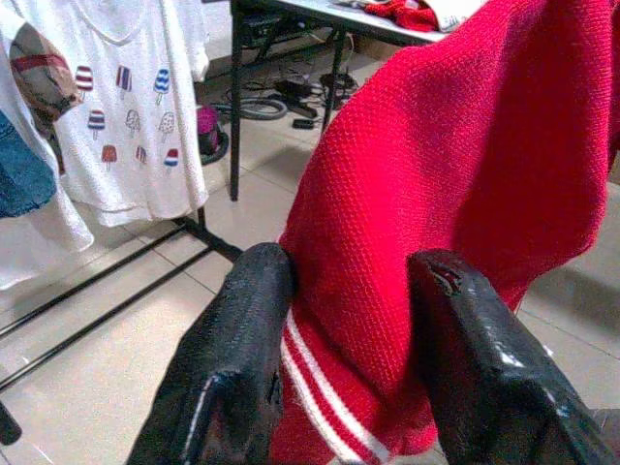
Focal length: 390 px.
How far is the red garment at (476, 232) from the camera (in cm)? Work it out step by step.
True size ≈ 8.1 cm
Edges: (286, 224), (594, 237)
Size in the image = √((594 - 286)² + (237 - 224)²) = 308 px
Depth = focal length × true size / size in the image = 390 × 8.1 / 308 = 10.3 cm
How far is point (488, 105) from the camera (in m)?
0.10
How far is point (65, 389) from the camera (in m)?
0.84
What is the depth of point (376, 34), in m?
0.82
